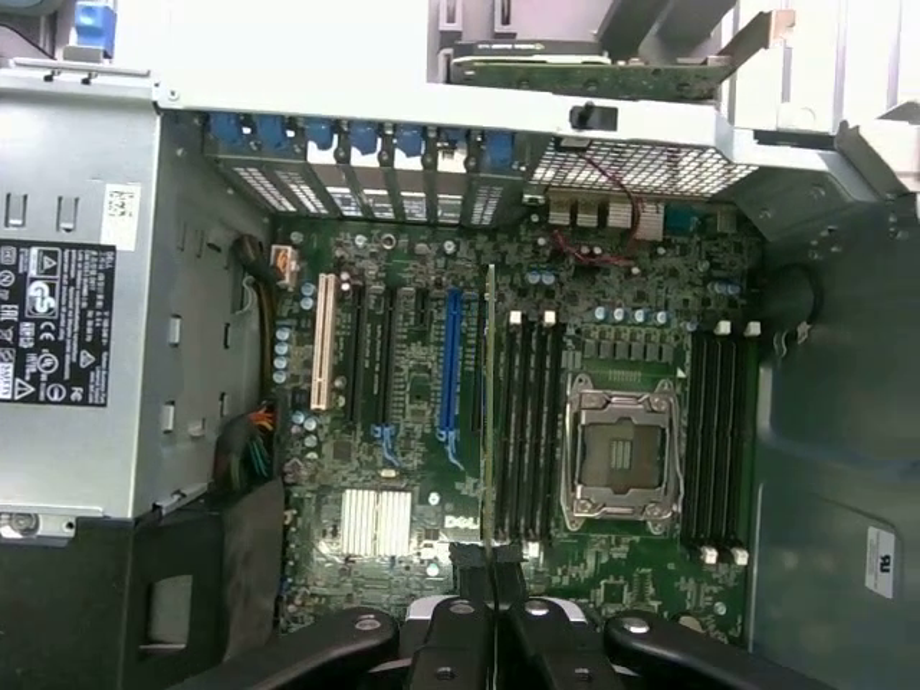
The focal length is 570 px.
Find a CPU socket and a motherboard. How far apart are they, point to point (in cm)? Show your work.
CPU socket: at (621, 463), depth ~ 37.1 cm
Motherboard: at (535, 384), depth ~ 37.0 cm
Gap across the image ~ 7.7 cm
Depth gap = 37.1 - 37.0 = 0.1 cm
Straight-line distance = sqrt(gap across the image**2 + depth gap**2) = sqrt(7.7**2 + 0.1**2) = 7.7 cm
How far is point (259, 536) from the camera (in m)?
0.30
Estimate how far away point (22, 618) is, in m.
0.22
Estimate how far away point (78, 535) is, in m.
0.22
